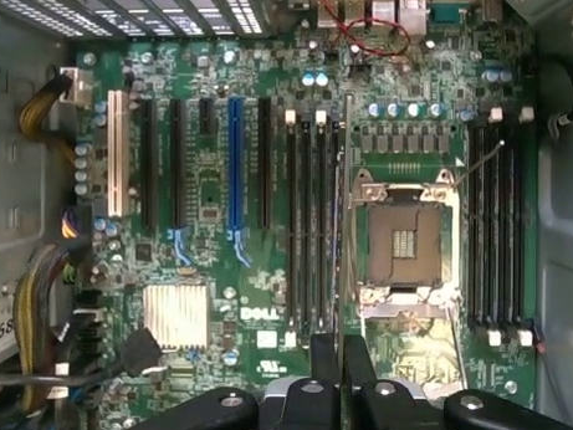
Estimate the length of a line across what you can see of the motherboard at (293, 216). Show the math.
Actual size: about 30.7 cm
Opposite edges: (93, 231), (533, 200)
Apparent size = sqrt((533 - 93)^2 + (231 - 200)^2) = 441 px
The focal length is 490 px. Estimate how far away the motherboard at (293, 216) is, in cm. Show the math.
Distance from the camera = focal length * actual size / apparent size = 490 * 30.7 / 441 = 34.1 cm
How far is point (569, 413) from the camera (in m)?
0.295
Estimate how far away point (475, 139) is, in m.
0.332
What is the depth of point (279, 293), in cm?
34.4
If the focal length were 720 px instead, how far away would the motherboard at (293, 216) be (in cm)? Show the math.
Distance from the camera = focal length * actual size / apparent size = 720 * 30.7 / 441 = 50.1 cm
